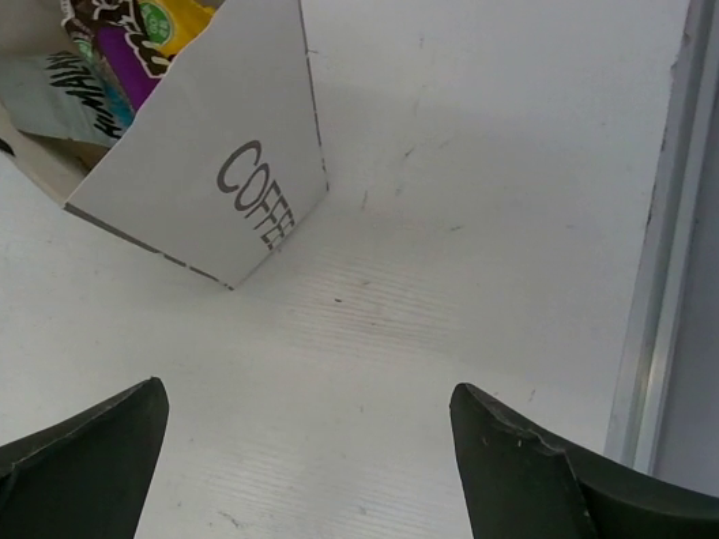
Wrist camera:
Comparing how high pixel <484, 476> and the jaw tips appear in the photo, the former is lower.
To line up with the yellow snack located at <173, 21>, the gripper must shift left.
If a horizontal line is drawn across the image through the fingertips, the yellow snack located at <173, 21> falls above it.
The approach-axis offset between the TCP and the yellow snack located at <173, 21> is 0.149 metres.
